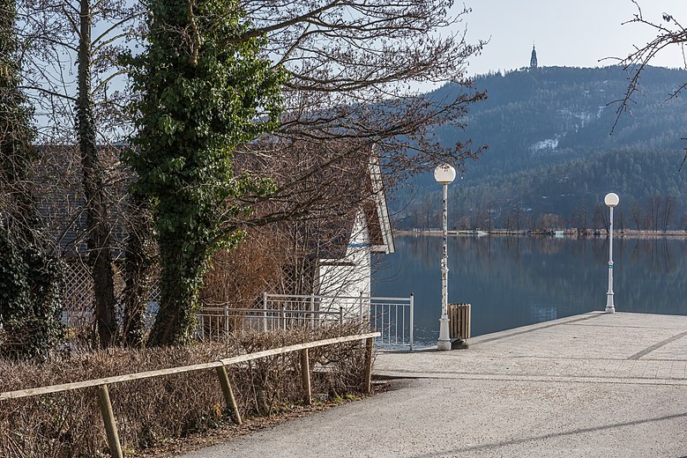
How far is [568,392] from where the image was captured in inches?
459

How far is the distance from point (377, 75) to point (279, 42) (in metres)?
1.78

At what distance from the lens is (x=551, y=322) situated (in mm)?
22628

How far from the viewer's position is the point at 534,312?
48.0 m

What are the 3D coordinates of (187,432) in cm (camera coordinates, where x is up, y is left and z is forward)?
(-242, 186, 923)

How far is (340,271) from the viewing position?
2408cm

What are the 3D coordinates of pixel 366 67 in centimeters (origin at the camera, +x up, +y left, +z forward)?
(278, -39, 1332)

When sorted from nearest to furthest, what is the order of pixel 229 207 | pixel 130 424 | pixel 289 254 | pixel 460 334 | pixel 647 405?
pixel 130 424 → pixel 647 405 → pixel 229 207 → pixel 460 334 → pixel 289 254

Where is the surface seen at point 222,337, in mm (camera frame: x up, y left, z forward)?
(-1568, 1739, 11163)

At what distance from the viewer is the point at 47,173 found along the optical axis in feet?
41.1

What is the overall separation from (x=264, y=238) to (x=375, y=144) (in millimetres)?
5925

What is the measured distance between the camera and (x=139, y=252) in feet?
47.6

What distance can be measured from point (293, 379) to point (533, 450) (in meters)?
3.71

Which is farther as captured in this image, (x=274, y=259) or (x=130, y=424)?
(x=274, y=259)

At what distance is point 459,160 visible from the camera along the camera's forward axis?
43.2 feet

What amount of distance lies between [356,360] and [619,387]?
13.5 feet

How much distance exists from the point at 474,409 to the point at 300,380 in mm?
2432

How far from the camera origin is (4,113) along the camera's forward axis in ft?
39.4

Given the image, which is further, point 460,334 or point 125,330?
point 460,334

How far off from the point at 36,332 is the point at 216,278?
202 inches

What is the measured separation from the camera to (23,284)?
1325 cm

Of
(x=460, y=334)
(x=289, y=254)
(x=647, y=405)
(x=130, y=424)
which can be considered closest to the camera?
(x=130, y=424)
